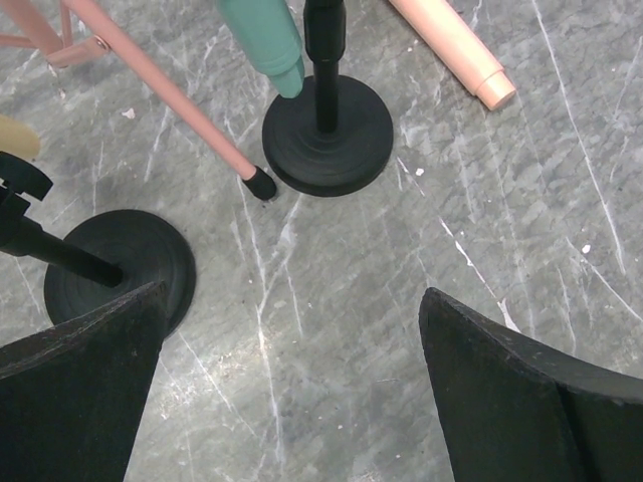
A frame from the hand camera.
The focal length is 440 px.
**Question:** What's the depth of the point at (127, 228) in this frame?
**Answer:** Approx. 13.2 inches.

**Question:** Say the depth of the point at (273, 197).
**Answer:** Approx. 14.1 inches.

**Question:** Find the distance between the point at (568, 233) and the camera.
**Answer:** Approx. 13.6 inches.

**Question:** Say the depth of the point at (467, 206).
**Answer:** Approx. 13.9 inches.

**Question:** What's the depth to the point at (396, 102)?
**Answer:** Approx. 15.0 inches.

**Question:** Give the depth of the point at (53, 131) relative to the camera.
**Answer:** Approx. 14.9 inches.

